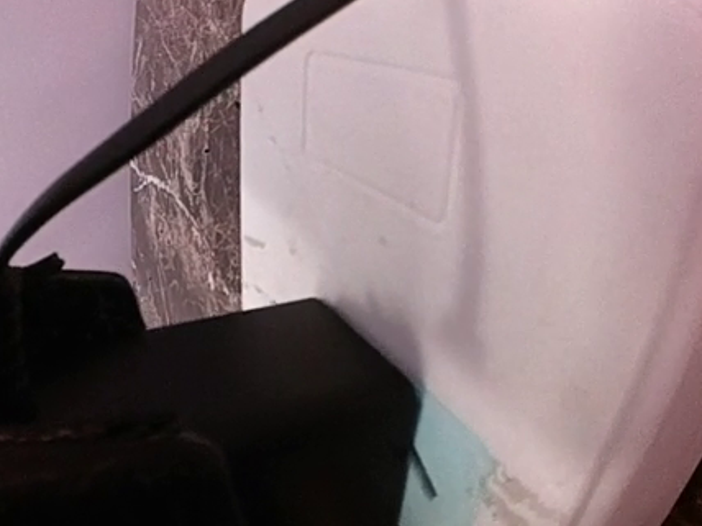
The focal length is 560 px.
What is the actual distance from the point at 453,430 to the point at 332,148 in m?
0.037

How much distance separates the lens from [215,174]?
0.231m

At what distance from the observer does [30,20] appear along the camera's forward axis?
0.339 m

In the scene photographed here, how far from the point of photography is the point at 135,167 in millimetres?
376

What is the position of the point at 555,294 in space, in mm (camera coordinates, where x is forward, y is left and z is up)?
(45, -17, -2)

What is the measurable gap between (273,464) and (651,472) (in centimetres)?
3.6

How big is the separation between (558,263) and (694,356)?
0.045 feet

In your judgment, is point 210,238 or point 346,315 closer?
point 346,315

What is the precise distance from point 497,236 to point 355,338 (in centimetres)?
2.6

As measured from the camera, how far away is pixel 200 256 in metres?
0.262

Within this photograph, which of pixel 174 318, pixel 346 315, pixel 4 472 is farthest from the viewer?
pixel 174 318

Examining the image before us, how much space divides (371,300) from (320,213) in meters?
0.015

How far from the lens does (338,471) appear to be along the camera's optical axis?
57mm

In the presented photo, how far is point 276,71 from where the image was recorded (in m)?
0.078

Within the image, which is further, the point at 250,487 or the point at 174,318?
the point at 174,318

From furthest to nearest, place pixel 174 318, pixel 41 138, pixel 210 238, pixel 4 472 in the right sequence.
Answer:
pixel 41 138 → pixel 174 318 → pixel 210 238 → pixel 4 472

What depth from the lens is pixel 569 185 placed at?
4.2cm

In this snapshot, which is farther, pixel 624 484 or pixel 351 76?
pixel 351 76

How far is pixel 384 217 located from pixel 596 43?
0.103ft

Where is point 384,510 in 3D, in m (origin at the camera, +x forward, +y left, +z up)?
(0.064, -0.004, -0.030)

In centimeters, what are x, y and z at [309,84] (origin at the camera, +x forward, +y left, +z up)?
(7.1, 0.5, 2.4)

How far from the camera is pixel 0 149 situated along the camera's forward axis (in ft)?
1.212

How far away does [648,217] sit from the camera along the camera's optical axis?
0.121 feet
